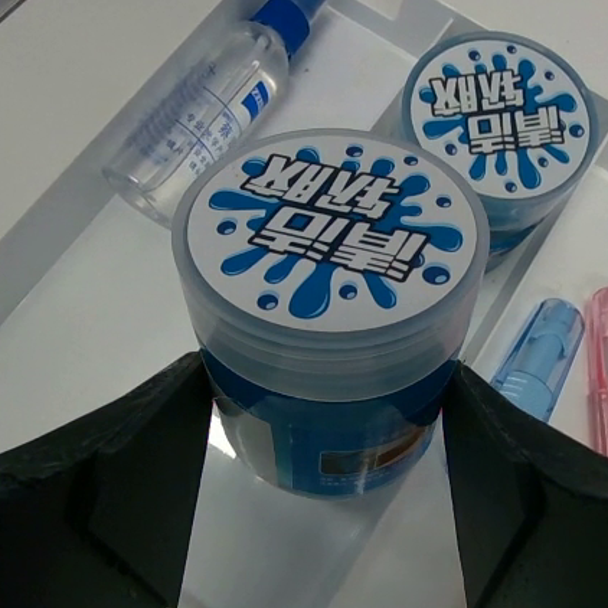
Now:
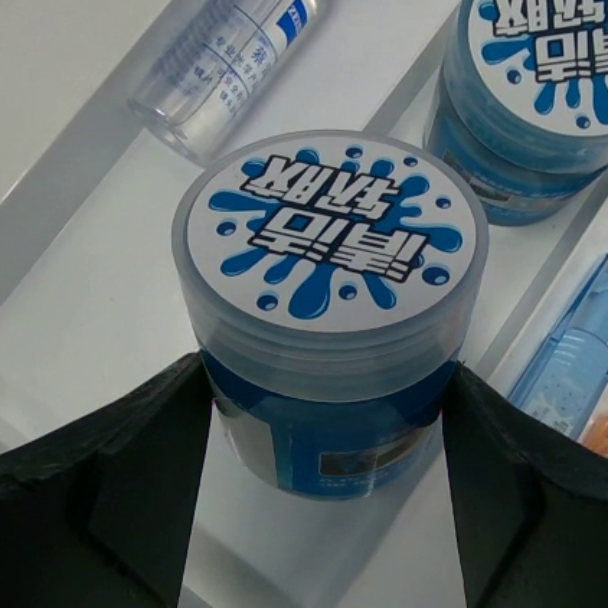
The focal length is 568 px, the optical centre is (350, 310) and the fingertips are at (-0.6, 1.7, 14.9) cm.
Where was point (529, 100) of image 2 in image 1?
[465, 168]
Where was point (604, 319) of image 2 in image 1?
[542, 361]
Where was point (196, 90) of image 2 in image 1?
[166, 160]
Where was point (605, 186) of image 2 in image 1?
[536, 244]
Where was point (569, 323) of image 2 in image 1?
[512, 366]
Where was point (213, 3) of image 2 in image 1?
[184, 85]
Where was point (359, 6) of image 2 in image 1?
[314, 89]
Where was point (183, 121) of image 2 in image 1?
[155, 187]
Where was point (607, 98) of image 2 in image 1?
[529, 167]
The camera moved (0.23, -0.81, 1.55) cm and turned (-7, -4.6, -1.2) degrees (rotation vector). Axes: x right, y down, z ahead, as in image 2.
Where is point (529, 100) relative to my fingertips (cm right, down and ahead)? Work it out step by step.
In image 1: (465, 168)
Lens distortion: small
With the camera's turn undone = (465, 168) rotated by (7, 4.6, 1.2) degrees = (523, 91)
Shift in y = 91 - 100 = -9 px, too small to triangulate
Depth by eye ≈ 16.2 cm
Right of the camera = (x - centre x) · depth / focal length = (529 - 350) · 16.2 / 568 = 5.1 cm
Down from the camera = (y - centre y) · depth / focal length = (100 - 310) · 16.2 / 568 = -6.0 cm
Offset = (right, down, depth) - fingertips = (5.1, -6.0, 16.2) - (-0.6, 1.7, 14.9) = (5.7, -7.7, 1.3) cm
Between the fingers? no
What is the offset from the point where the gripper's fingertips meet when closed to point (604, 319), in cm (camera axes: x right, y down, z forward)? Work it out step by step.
In image 1: (542, 361)
Lens distortion: small
With the camera's turn undone = (542, 361) rotated by (7, 4.6, 1.2) degrees = (593, 297)
Shift in y = 297 - 319 = -22 px
Pixels from centre = 297 - 310 = -13 px
Depth = (focal length · move down - pixels from centre · move ahead) / shift = (568 · (-0.81) - (-13) · 1.55) / (-22) = (-460.08 - (-20.15)) / (-22) = -439.93 / (-22) = 20.0 cm
Right of the camera = (x - centre x) · depth / focal length = (604 - 350) · 20.0 / 568 = 8.9 cm
Down from the camera = (y - centre y) · depth / focal length = (319 - 310) · 20.0 / 568 = 0.3 cm
Offset = (right, down, depth) - fingertips = (8.9, 0.3, 20.0) - (-0.6, 1.7, 14.9) = (9.5, -1.4, 5.1) cm
Between the fingers? no
